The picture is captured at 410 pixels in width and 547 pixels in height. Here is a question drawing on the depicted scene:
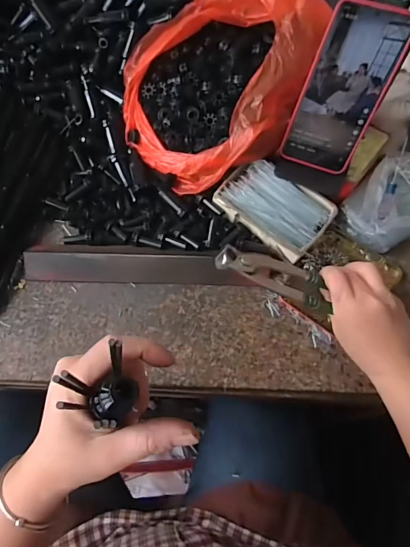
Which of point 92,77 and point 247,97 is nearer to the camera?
point 247,97

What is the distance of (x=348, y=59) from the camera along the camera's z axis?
0.413 m

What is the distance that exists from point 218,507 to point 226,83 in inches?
21.22

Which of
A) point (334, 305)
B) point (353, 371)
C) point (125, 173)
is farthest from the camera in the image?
point (125, 173)

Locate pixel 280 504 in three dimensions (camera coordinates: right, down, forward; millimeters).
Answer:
(91, 292, 538)

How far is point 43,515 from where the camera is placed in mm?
267

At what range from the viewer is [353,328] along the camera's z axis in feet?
1.316

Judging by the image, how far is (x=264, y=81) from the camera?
0.435 metres

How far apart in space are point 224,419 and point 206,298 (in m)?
0.237

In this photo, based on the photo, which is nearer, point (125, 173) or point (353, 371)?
point (353, 371)

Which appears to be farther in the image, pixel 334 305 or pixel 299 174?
pixel 299 174

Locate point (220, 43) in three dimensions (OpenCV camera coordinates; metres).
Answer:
(0.017, -0.291, 0.495)

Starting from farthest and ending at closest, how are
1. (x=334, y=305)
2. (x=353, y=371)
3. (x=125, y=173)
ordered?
(x=125, y=173), (x=353, y=371), (x=334, y=305)

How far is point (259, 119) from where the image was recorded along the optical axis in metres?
0.439

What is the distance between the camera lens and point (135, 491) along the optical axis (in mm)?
1052

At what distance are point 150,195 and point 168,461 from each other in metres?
0.818

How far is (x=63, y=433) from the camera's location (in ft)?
0.776

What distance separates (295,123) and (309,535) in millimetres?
500

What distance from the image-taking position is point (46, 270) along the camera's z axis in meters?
0.460

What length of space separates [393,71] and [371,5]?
0.216 ft

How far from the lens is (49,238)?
48.1cm

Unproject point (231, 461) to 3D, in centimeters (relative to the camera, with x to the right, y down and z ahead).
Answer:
(3.3, 25.7, 57.2)

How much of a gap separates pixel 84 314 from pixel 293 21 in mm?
399
